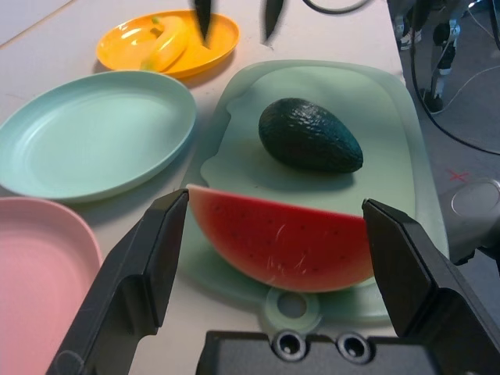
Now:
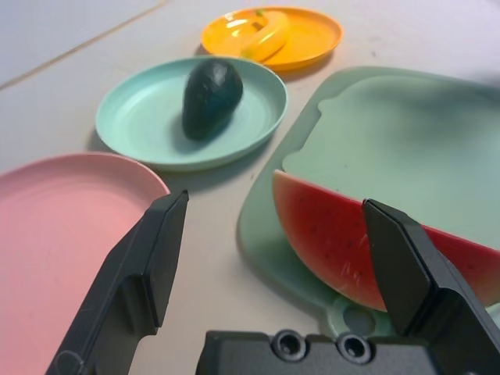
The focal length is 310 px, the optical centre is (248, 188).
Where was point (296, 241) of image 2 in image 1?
[221, 248]
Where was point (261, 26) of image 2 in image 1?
[159, 32]
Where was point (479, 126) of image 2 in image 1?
[368, 104]
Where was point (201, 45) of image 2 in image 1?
[98, 61]
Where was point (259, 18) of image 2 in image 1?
[156, 24]
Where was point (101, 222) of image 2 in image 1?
[17, 273]
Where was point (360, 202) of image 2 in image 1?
[268, 202]
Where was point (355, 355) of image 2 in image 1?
on the gripper
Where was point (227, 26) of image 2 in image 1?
[123, 37]
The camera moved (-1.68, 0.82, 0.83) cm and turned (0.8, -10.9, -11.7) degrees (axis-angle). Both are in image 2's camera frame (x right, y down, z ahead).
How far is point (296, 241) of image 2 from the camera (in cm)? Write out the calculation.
Match in image 1: (221, 248)
Lens distortion: small
Corrected for the turn = (221, 248) rotated by (-0.8, 10.9, 11.7) degrees = (268, 252)
Shift in x = 268 - 296 = -28 px
Pixels from centre = 268 - 248 = 20 px
Depth = (focal length * move right - pixels from centre * move ahead) / shift = (310 * (-1.68) - 20 * 0.83) / (-28) = (-520.8 - 16.6) / (-28) = -537.4 / (-28) = 19.2 cm
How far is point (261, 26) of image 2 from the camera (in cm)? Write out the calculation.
Match in image 1: (159, 32)
Lens distortion: small
Corrected for the turn = (159, 32) rotated by (-0.8, 10.9, 11.7) degrees = (252, 33)
Shift in x = 252 - 261 = -9 px, too small to triangulate
Depth: about 47.9 cm
